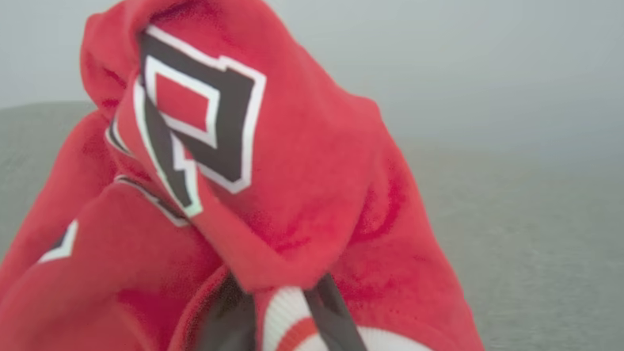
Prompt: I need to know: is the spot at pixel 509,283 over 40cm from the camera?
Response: No

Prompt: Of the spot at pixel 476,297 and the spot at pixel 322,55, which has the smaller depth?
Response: The spot at pixel 476,297

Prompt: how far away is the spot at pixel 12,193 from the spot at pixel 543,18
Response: 48.4cm

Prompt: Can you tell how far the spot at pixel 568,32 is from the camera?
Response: 40.5cm

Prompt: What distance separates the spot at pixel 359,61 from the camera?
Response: 45.9cm

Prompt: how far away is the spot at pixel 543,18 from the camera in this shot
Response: 39.5cm

